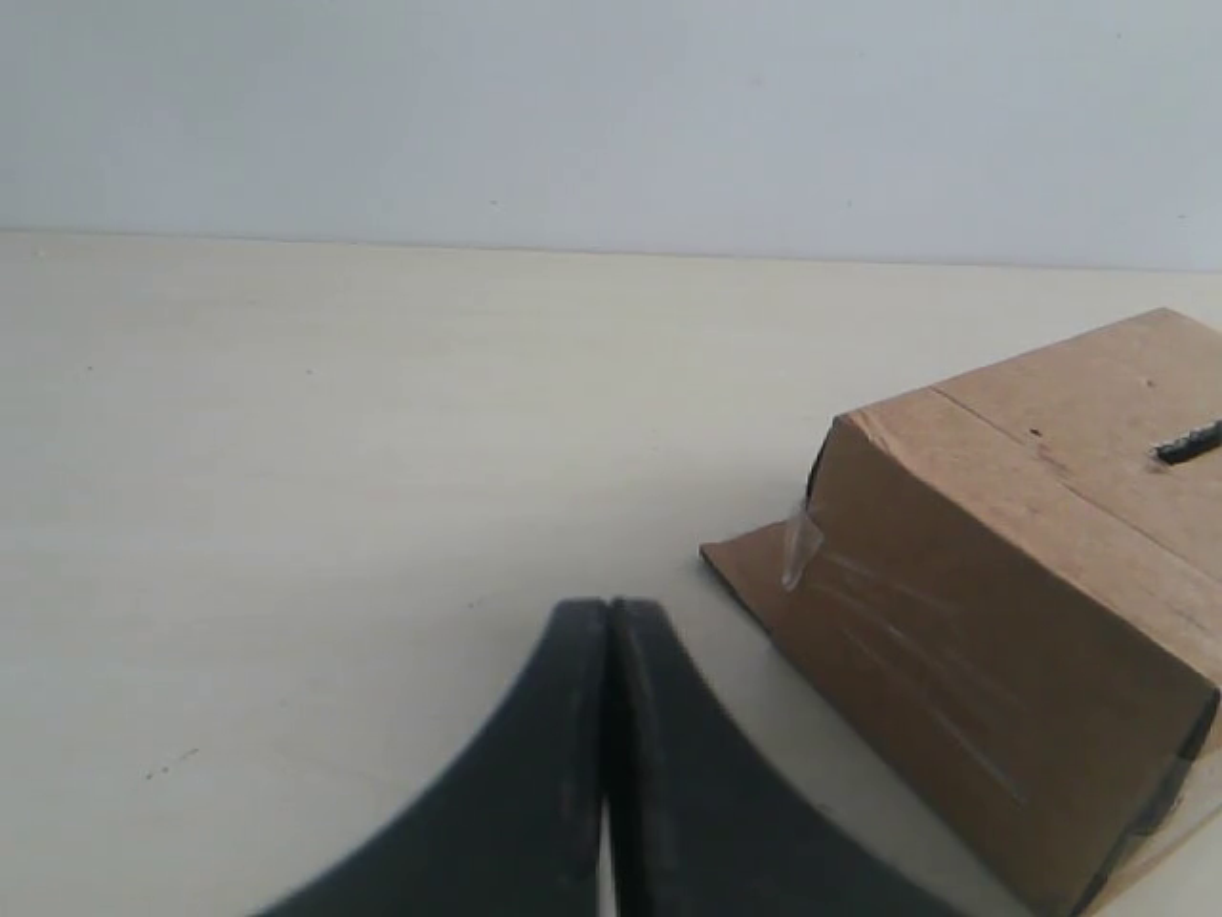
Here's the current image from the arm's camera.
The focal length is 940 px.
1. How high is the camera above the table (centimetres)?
It's 27.2 centimeters up.
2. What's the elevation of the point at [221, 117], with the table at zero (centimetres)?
Its height is 8.5 centimeters.
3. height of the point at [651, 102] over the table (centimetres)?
Its height is 10.8 centimeters.
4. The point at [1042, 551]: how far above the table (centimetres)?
Its height is 10.6 centimeters.
